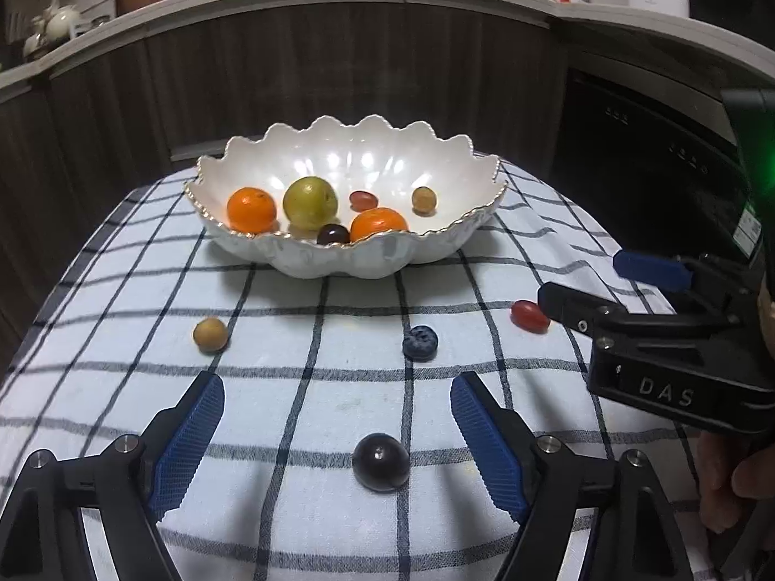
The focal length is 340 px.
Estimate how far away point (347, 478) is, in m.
0.146
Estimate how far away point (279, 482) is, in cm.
14.5
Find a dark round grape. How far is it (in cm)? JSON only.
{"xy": [381, 462], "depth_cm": 13.3}
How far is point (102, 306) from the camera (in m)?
0.245
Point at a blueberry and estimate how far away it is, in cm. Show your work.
Pixel: (421, 342)
Edges: (420, 325), (420, 363)
Size in pixels = 363 - 325 = 38 px
True size ≈ 2.3 cm
Distance from the camera = focal length · true size / size in pixels = 340 · 2.3 / 38 = 20.6 cm
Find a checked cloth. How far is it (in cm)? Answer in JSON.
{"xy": [286, 515], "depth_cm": 13.1}
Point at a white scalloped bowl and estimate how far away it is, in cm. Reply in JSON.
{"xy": [458, 241], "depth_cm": 22.5}
